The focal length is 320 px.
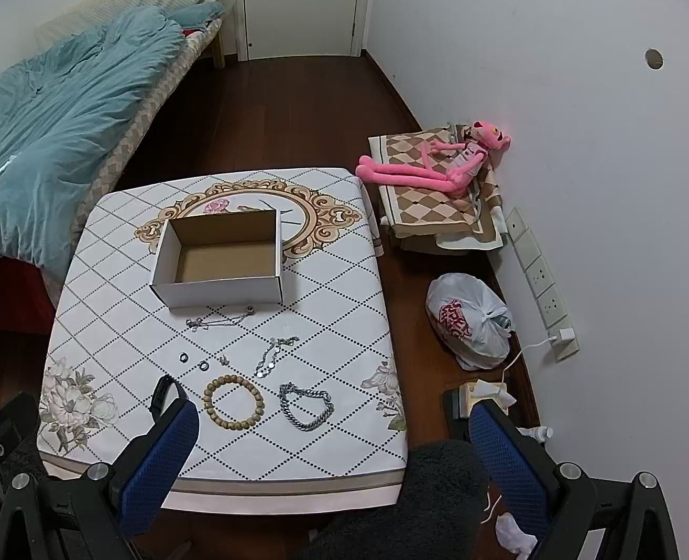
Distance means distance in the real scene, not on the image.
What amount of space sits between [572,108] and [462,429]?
0.856m

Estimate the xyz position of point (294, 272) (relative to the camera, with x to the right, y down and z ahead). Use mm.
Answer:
(-76, -11, 487)

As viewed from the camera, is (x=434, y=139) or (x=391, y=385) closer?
(x=391, y=385)

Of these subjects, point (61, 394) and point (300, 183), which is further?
point (300, 183)

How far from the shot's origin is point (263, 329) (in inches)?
17.06

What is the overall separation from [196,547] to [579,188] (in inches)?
51.36

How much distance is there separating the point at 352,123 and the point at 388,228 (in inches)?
34.97

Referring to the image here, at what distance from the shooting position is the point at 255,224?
481 mm

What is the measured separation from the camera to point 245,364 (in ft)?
1.328

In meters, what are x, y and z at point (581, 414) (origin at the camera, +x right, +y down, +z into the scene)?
(0.581, 0.308, 0.577)

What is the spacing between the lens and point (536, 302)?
77.5 cm

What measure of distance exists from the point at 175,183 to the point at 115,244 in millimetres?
178

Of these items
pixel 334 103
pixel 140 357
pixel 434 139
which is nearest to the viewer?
pixel 140 357

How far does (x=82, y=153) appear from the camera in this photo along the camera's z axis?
50.2 centimetres

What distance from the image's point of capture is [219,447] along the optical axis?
34.2 cm

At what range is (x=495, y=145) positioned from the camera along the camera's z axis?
2.706ft

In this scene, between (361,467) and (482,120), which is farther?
(482,120)

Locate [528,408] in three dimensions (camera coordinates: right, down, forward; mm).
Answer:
(539, 358, 771)

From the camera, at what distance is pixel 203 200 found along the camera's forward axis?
55.4 centimetres

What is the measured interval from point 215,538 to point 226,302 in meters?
0.679

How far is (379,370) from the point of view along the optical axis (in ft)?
1.367

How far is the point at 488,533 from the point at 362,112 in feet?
6.306

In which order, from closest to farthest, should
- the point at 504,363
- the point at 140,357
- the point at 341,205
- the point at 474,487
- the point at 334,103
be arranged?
the point at 474,487
the point at 140,357
the point at 341,205
the point at 504,363
the point at 334,103
